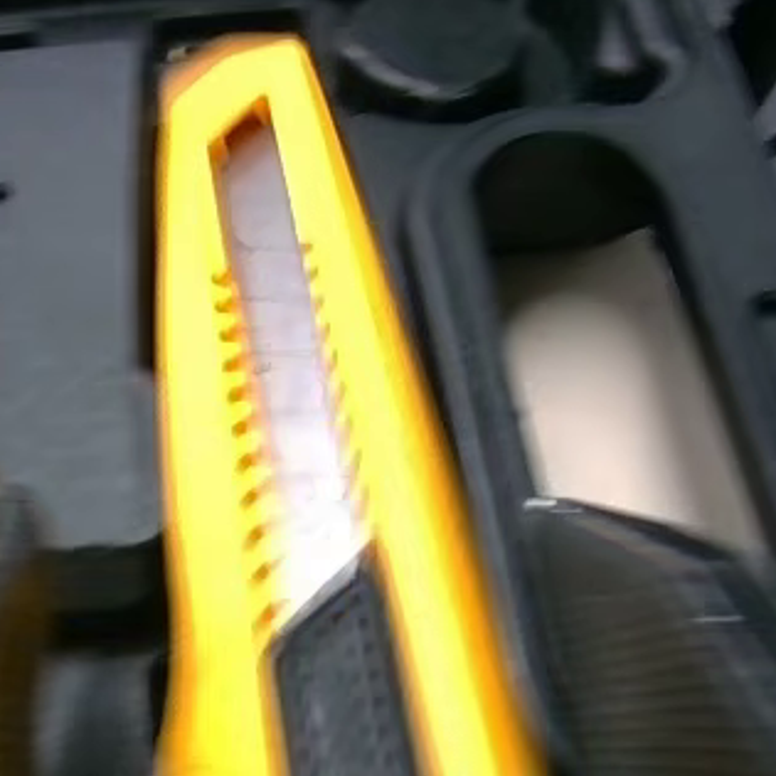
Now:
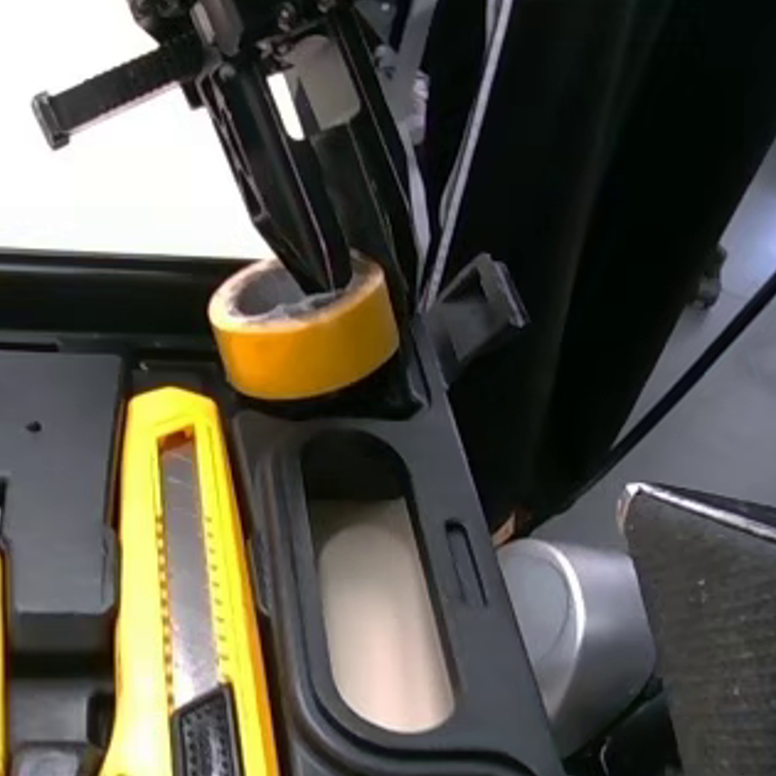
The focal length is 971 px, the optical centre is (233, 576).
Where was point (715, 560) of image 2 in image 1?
on the gripper
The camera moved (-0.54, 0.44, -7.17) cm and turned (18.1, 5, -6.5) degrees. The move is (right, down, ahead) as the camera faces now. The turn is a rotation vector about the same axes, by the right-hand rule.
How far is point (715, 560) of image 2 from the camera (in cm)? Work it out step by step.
Match in image 1: it moves with the camera, so can't triangulate
Estimated depth: about 8.3 cm
